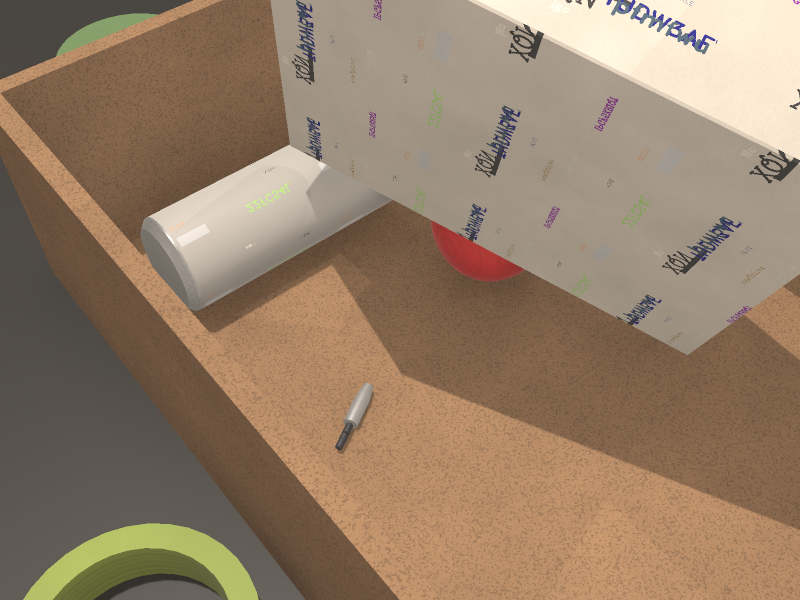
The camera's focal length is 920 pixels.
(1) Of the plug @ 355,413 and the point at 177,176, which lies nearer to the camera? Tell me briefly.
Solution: It looks like the plug @ 355,413 is nearer.
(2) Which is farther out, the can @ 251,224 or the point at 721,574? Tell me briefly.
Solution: The can @ 251,224 is farther.
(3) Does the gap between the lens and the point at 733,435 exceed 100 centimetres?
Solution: No
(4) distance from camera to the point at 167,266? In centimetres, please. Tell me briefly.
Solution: Somewhere near 45.1 centimetres.
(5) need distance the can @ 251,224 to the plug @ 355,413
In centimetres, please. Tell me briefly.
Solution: It's about 10.8 centimetres.
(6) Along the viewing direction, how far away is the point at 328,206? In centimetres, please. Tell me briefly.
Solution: It's about 47.4 centimetres away.
